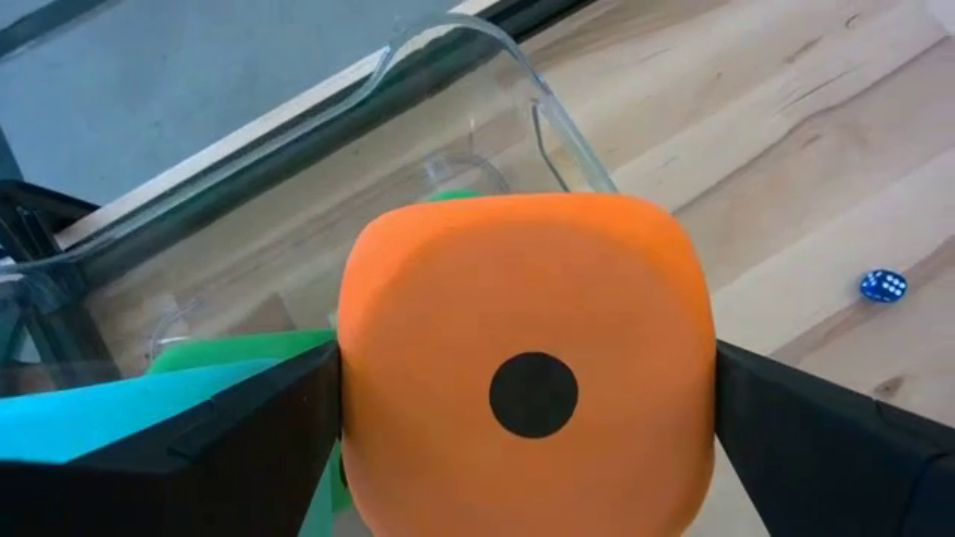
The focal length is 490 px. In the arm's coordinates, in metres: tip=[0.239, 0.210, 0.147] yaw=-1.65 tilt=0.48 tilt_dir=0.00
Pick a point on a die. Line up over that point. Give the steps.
Die: at (884, 285)
Going straight down, the gripper lands at: (526, 356)
Offset right in the image ≈ 0.197 m
Offset up in the image ≈ 0.032 m
Image right, in the arm's axes = (cos(yaw), sin(yaw)) = (cos(-1.65), sin(-1.65)) = (-0.079, -0.997)
Image up, in the arm's axes = (-sin(yaw), cos(yaw)) = (0.997, -0.079)
Move = offset right × image right + offset up × image up = 0.197 × (-0.079, -0.997) + 0.032 × (0.997, -0.079) = (0.016, -0.199) m
New position = tip + move = (0.239, 0.210) + (0.016, -0.199) = (0.255, 0.011) m
Length of the move = √(0.016² + (-0.199)²) = 0.200 m
Lined up already (within 0.02 m)? 0.200 ≥ 0.02, so no
